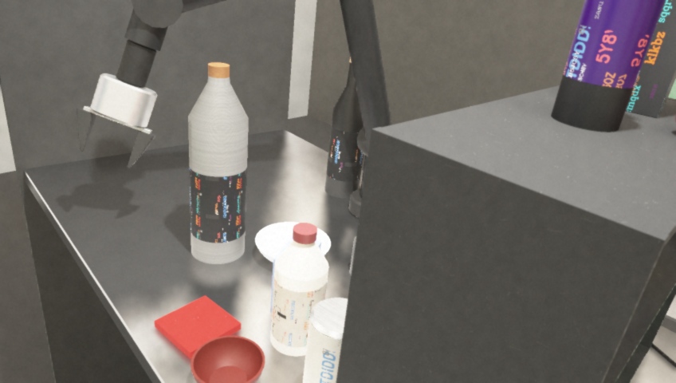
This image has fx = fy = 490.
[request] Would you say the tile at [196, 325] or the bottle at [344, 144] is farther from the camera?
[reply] The bottle.
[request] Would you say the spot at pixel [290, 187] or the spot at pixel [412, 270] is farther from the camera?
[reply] The spot at pixel [290, 187].
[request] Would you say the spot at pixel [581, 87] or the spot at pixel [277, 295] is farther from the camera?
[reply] The spot at pixel [277, 295].
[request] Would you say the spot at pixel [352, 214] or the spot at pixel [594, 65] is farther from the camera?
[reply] The spot at pixel [352, 214].
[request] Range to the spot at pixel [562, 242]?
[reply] 29.3 cm.
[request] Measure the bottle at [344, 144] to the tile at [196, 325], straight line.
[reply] 50.1 cm.
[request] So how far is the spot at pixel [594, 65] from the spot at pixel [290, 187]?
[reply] 75.0 cm.
